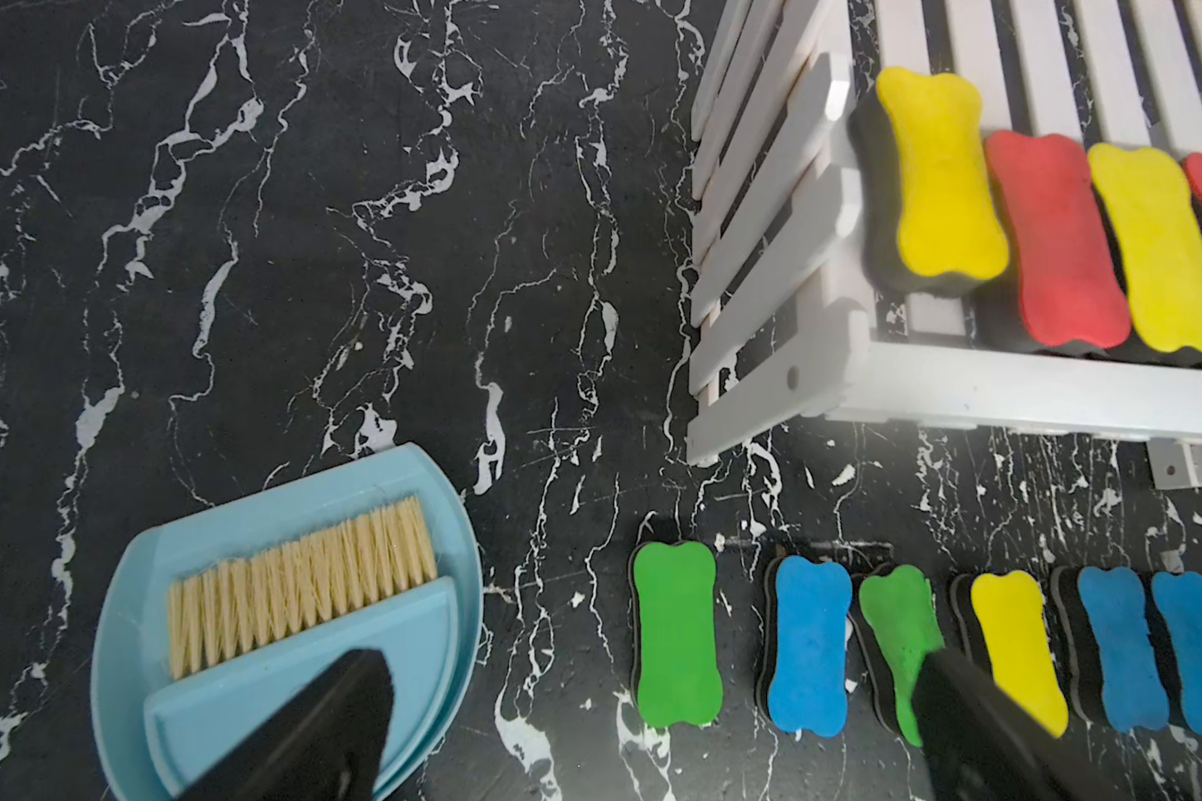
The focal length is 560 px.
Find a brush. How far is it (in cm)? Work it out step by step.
Position in the image: (300, 593)
Edges: (279, 544), (311, 628)
Apparent size = sqrt((311 - 279)^2 + (628 - 544)^2) = 90 px
Real size: about 3.7 cm
Distance from the camera = focal length * real size / apparent size = 560 * 3.7 / 90 = 23.0 cm
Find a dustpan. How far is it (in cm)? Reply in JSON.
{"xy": [136, 652], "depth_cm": 22.7}
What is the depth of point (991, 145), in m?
0.18
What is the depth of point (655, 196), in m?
0.33
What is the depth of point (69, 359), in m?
0.26
